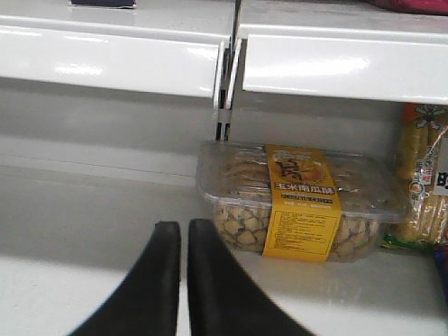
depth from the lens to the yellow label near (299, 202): 48.2 cm
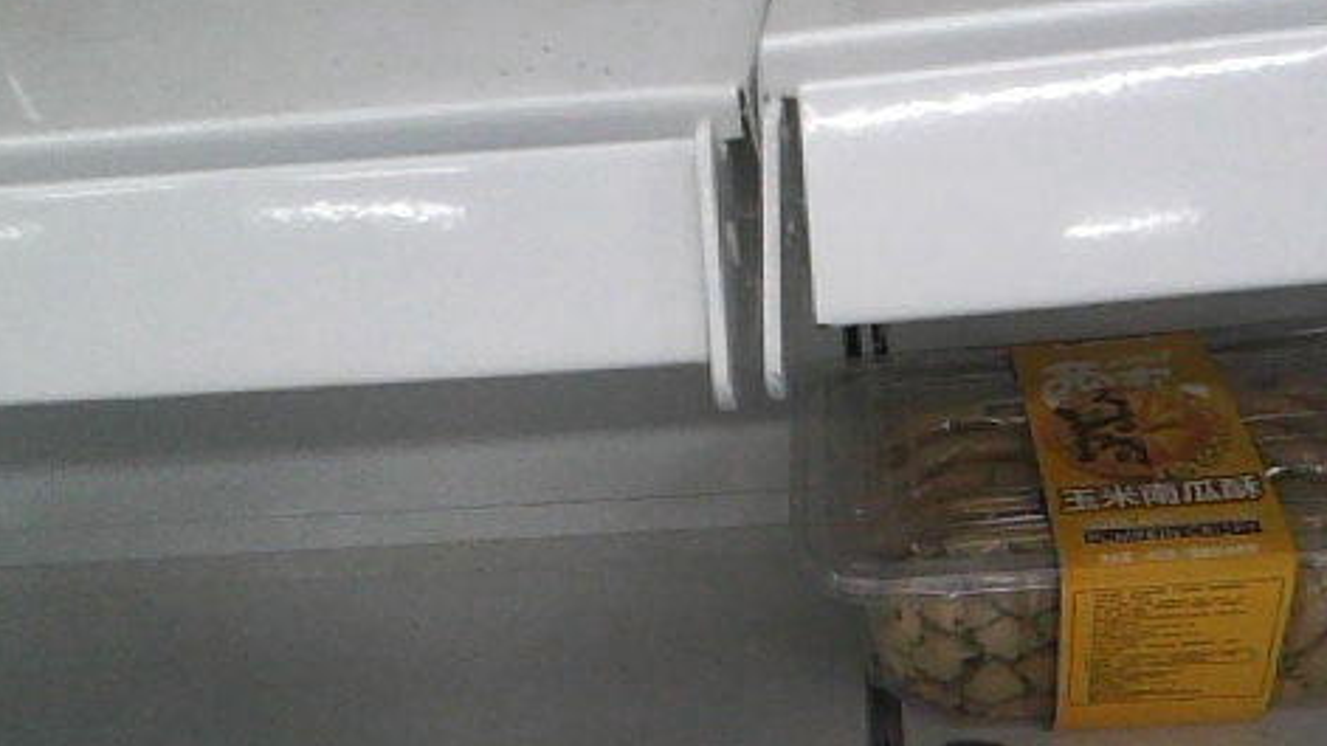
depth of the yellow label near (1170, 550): 43.5 cm
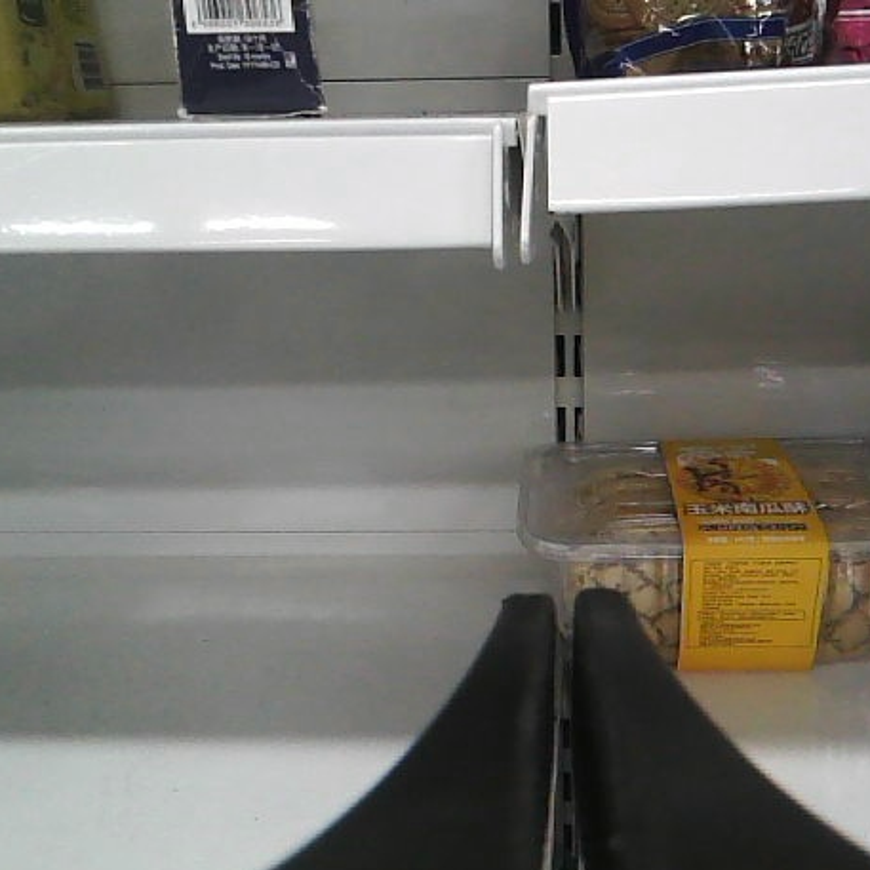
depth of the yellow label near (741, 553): 47.4 cm
